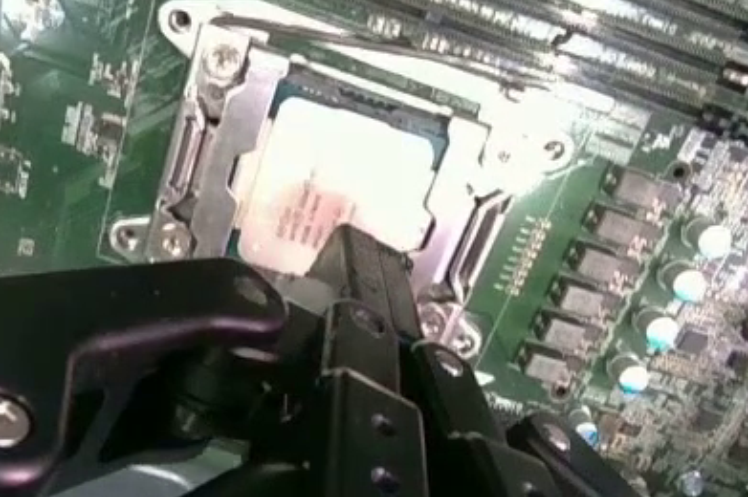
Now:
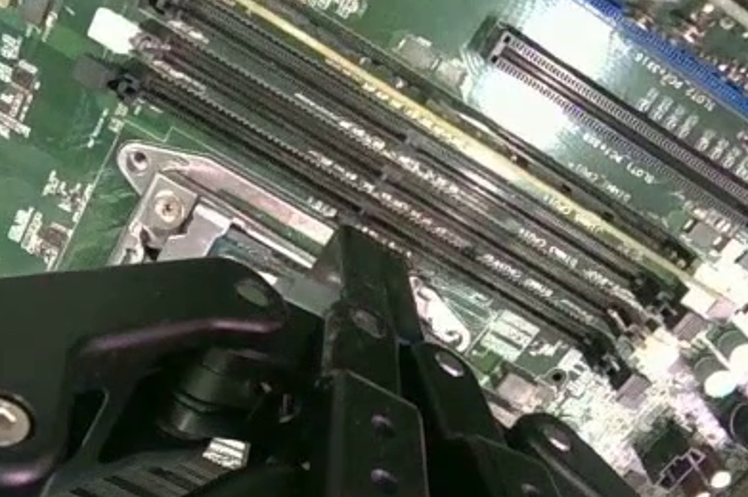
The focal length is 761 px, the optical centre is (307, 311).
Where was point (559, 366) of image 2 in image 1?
[679, 157]
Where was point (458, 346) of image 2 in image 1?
[562, 158]
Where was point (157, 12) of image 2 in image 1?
out of view
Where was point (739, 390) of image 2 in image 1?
out of view
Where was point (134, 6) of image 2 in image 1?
out of view
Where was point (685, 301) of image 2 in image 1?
out of view
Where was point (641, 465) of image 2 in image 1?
out of view
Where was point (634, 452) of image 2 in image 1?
out of view
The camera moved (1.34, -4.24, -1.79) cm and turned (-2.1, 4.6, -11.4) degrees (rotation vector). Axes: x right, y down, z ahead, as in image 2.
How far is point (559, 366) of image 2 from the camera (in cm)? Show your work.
In image 1: (679, 157)
Lens distortion: small
Without the rotation = (679, 157) rotated by (2.1, -4.6, 11.4) degrees = (633, 203)
Disparity in y = 203 - 366 = -163 px
Pixels from centre = 203 - 311 = -108 px
Depth = (focal length * move down - pixels from centre * move ahead) / disparity = (761 * (-4.24) - (-108) * (-1.79)) / (-163) = (-3226.64 - 193.32) / (-163) = -3419.96 / (-163) = 21.0 cm
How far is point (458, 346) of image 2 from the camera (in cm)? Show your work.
In image 1: (562, 158)
Lens distortion: small
Without the rotation = (562, 158) rotated by (2.1, -4.6, 11.4) degrees = (525, 180)
Disparity in y = 180 - 346 = -166 px
Pixels from centre = 180 - 311 = -131 px
Depth = (focal length * move down - pixels from centre * move ahead) / disparity = (761 * (-4.24) - (-131) * (-1.79)) / (-166) = (-3226.64 - 234.49) / (-166) = -3461.13 / (-166) = 20.9 cm
